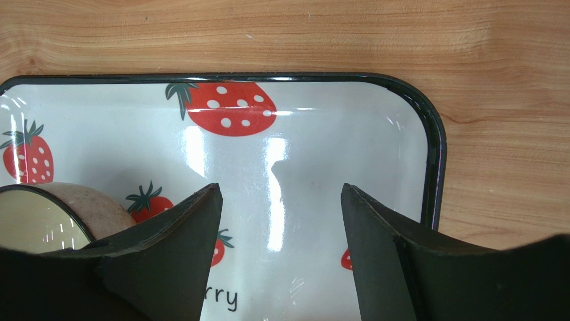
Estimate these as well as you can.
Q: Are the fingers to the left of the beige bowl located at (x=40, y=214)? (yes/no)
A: no
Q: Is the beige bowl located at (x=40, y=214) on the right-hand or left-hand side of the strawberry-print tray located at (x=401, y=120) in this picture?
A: left
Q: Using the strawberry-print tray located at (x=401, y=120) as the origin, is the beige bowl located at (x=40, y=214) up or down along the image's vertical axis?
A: down
